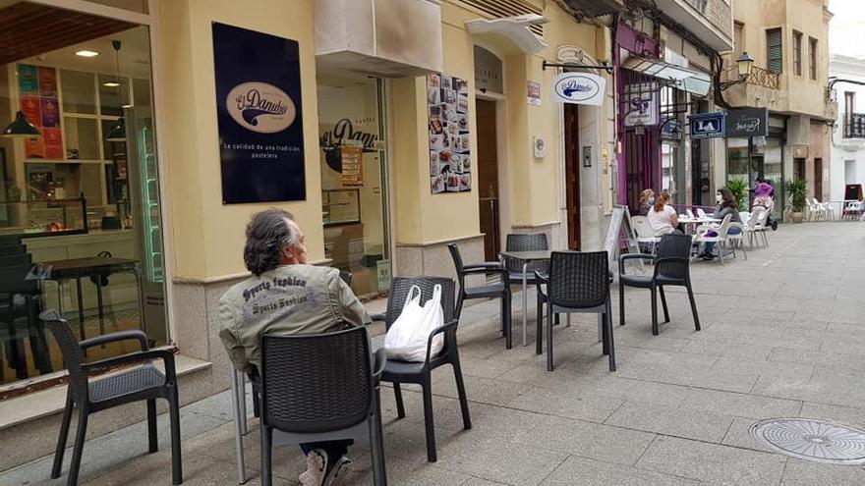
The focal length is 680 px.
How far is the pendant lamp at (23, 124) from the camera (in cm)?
529.7
